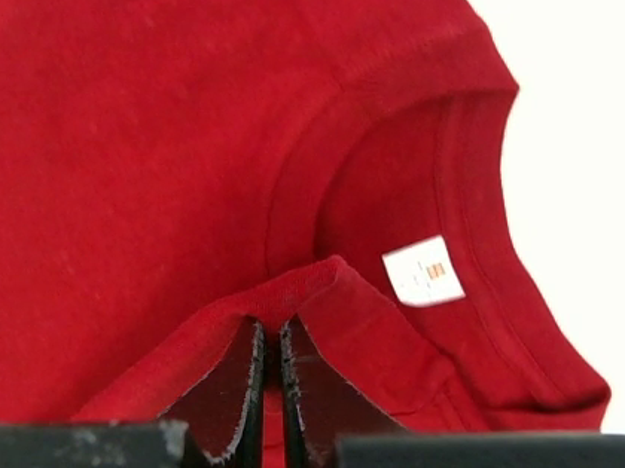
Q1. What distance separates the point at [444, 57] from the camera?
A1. 21.2 centimetres

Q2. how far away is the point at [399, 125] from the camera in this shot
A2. 22.6 centimetres

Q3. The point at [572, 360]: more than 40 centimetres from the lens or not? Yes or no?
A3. no

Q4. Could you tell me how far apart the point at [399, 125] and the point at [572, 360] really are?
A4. 12.0 centimetres

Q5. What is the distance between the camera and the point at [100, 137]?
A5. 22.9 centimetres

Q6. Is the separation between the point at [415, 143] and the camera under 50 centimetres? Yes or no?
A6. yes

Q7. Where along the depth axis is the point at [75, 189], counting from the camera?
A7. 23.4 centimetres

